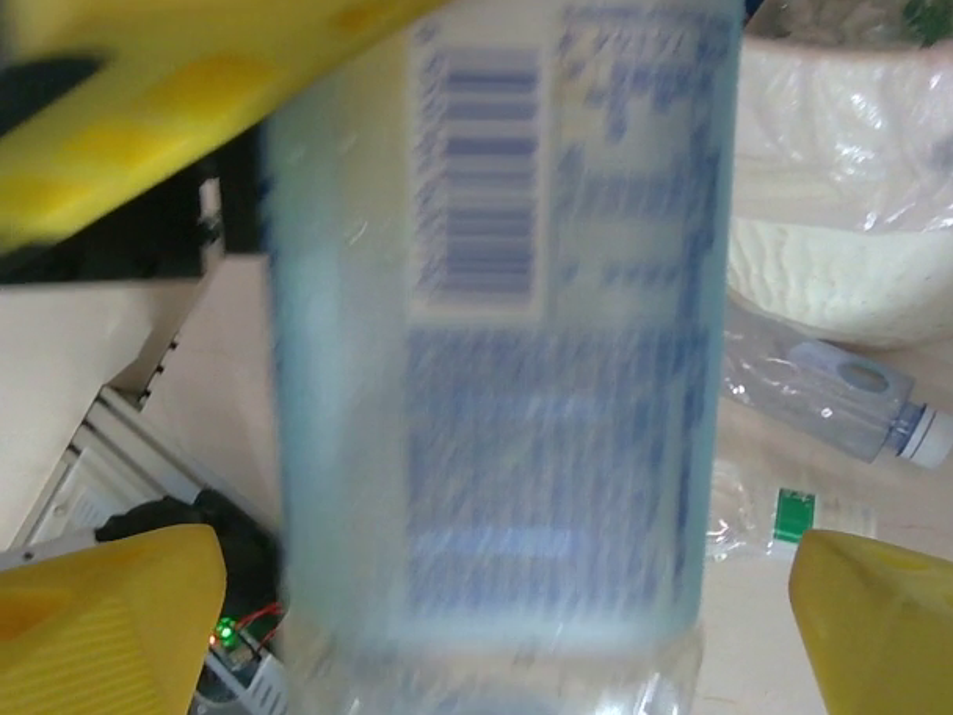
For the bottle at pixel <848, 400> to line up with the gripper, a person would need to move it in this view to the left.
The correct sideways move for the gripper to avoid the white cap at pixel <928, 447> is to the left.
